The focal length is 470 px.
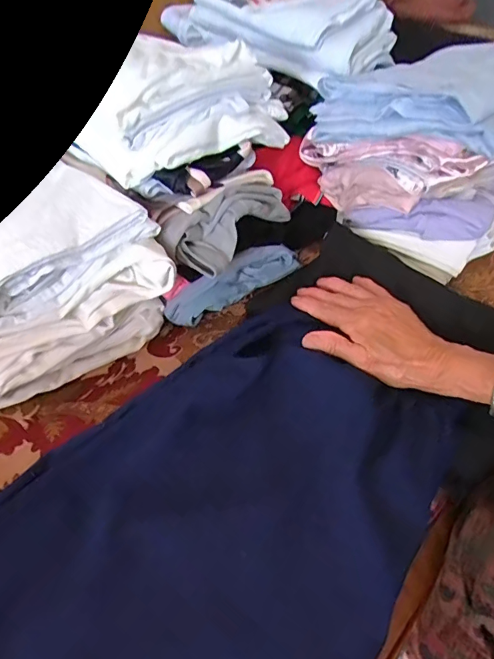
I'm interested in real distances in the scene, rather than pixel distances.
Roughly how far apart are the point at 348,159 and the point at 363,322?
243mm

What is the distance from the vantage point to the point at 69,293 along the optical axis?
42.8 cm

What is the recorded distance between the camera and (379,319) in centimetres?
41.2

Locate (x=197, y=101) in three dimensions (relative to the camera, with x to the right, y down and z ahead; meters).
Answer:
(-0.047, -0.219, 0.459)

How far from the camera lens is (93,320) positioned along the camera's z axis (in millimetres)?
438

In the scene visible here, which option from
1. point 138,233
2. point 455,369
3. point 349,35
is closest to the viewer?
point 455,369

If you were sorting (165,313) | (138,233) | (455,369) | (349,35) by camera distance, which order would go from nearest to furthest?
(455,369), (138,233), (165,313), (349,35)

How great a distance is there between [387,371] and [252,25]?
21.27 inches

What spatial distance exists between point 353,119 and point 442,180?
0.394 feet

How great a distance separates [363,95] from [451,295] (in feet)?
0.834

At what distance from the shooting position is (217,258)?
0.473 m

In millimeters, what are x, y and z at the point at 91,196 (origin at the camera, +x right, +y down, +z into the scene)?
(-144, -123, 447)

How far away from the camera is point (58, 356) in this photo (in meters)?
0.434

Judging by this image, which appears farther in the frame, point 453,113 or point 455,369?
point 453,113

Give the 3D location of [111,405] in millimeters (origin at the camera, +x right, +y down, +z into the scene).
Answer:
(-119, 67, 417)

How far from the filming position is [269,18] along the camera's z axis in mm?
642

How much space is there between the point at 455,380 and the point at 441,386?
14mm

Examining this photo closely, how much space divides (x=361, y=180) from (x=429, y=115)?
0.344 feet

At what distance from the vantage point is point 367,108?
1.716 ft

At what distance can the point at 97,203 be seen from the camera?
1.427ft

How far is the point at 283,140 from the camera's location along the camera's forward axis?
1.697ft

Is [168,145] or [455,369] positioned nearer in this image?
[455,369]

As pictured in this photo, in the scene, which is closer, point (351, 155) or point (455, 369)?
point (455, 369)
